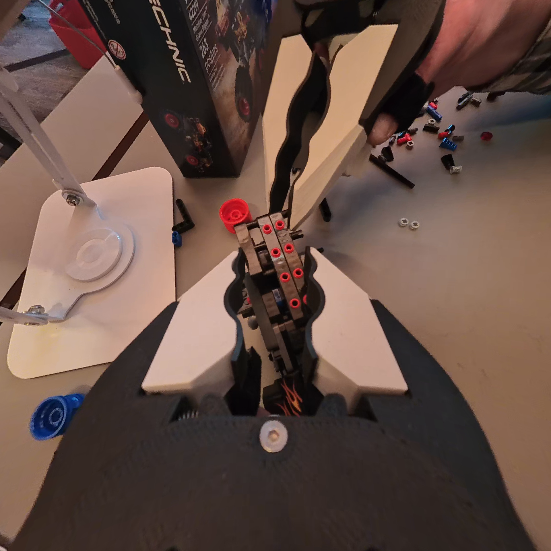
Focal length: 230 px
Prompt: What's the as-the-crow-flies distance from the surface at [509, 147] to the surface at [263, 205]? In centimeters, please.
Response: 26.9

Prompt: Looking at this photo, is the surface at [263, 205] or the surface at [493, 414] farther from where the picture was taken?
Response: surface at [263, 205]

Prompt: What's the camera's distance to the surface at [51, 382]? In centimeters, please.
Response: 21.3

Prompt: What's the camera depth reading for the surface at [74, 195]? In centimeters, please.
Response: 25.5

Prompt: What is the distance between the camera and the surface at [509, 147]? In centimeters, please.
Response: 24.6

